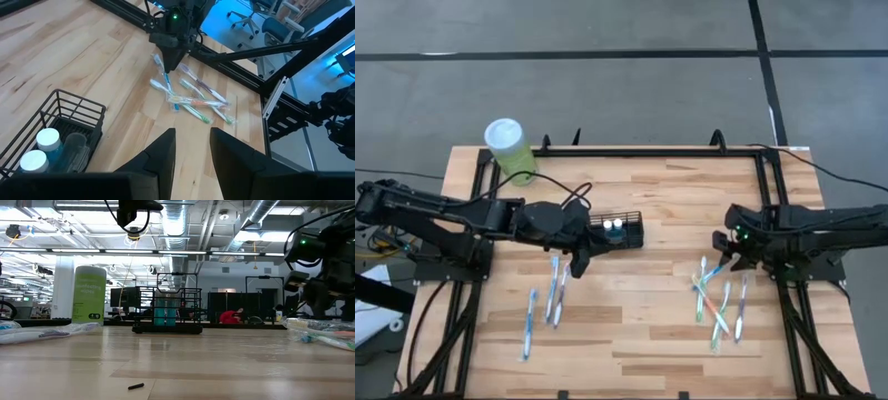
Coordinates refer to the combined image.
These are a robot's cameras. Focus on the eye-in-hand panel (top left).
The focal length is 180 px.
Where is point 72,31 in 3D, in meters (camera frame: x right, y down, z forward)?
(-0.272, -0.179, 0.454)

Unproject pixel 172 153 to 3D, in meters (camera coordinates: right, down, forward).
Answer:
(-0.003, 0.023, 0.082)

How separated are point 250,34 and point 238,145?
12.012ft

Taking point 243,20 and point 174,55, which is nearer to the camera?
point 174,55

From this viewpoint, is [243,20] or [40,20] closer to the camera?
[40,20]

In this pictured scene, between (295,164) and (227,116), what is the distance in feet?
5.876

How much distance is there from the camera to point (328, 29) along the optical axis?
459mm

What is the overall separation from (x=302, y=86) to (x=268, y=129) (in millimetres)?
3071

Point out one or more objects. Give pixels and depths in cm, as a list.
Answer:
- table (193, 161): 39.0 cm

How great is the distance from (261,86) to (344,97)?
27.9cm

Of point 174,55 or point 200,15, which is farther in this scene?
point 200,15

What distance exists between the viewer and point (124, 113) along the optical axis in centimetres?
38.7

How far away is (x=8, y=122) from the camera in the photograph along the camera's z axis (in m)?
0.290

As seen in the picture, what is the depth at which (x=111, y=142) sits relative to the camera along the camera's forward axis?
1.114 ft

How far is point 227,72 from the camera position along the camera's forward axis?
627 mm

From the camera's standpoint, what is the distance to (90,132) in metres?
0.327

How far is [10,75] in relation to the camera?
0.332m

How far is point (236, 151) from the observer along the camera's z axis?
7.4 centimetres
